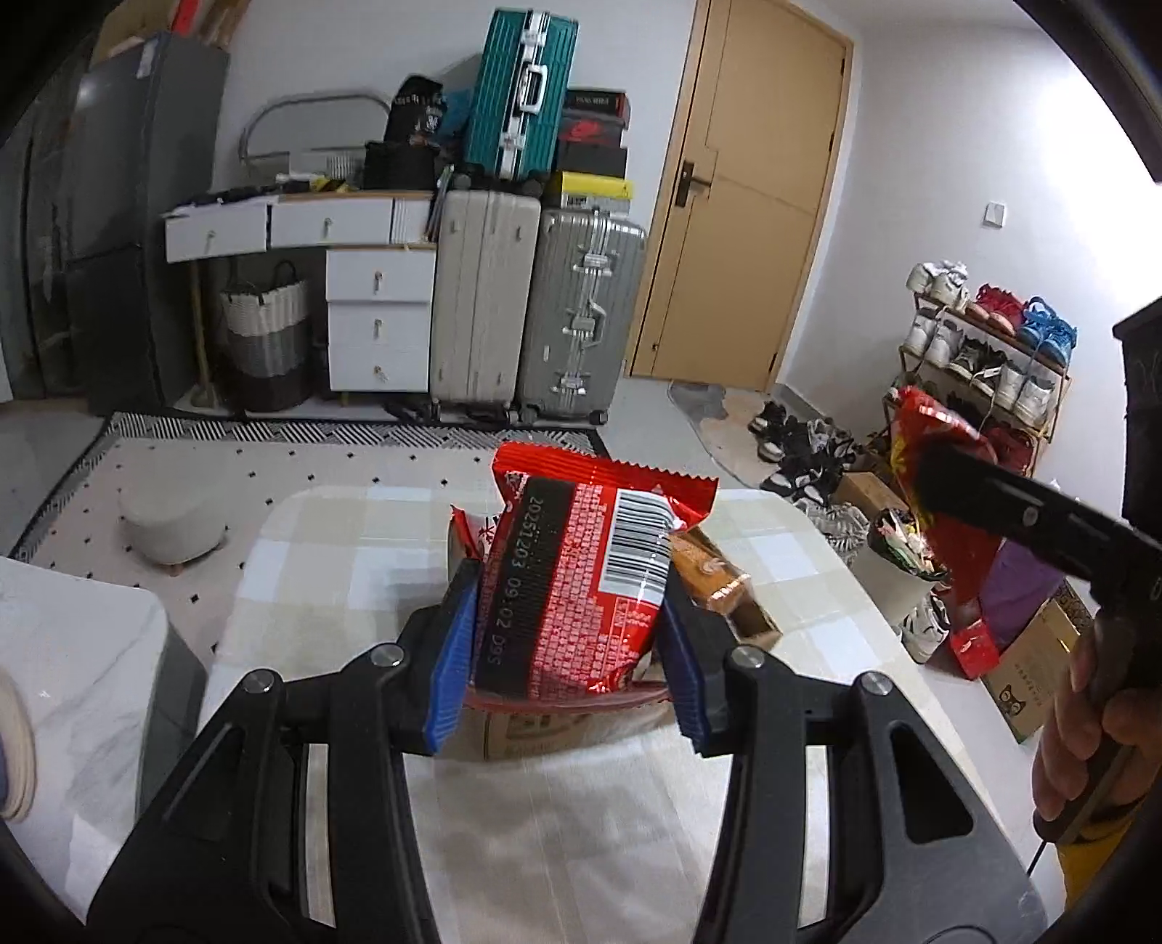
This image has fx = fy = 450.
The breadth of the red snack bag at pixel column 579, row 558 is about 0.04m.
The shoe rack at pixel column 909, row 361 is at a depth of 1.87m.
